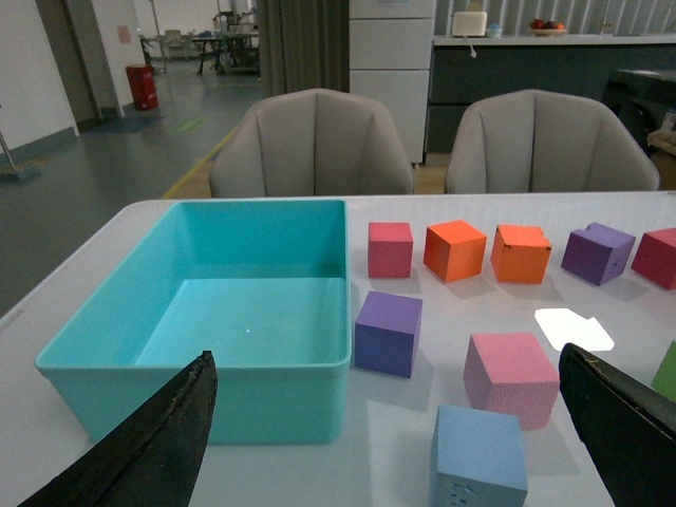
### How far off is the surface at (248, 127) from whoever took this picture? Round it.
101 cm

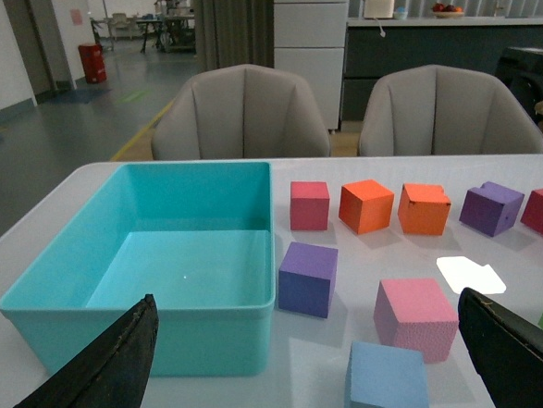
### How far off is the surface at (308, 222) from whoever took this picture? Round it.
59 cm

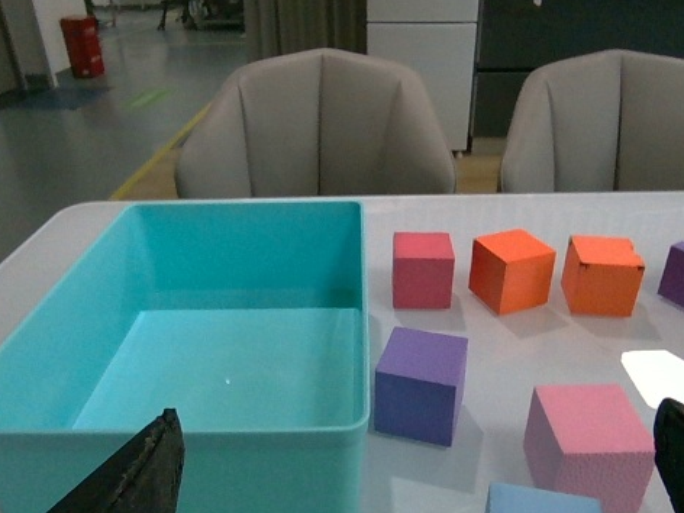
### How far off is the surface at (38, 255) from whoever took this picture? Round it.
72 cm

